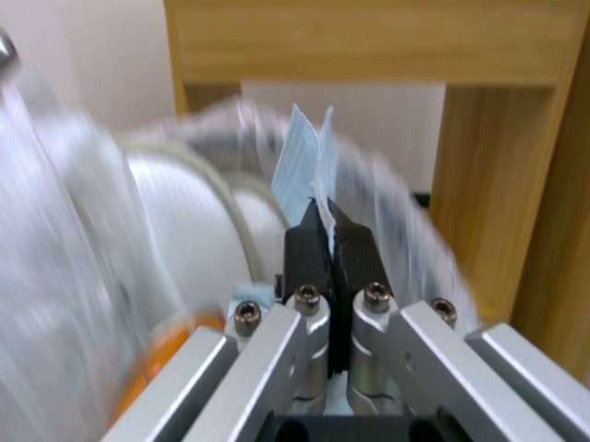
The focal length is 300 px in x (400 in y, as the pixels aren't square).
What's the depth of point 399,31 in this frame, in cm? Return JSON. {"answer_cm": 42.9}
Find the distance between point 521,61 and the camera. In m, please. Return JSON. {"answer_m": 0.430}
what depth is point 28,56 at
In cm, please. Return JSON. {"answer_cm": 104.5}
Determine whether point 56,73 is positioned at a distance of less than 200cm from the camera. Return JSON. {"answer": true}
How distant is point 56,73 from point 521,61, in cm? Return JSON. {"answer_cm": 134.7}
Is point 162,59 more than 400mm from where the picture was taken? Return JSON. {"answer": true}
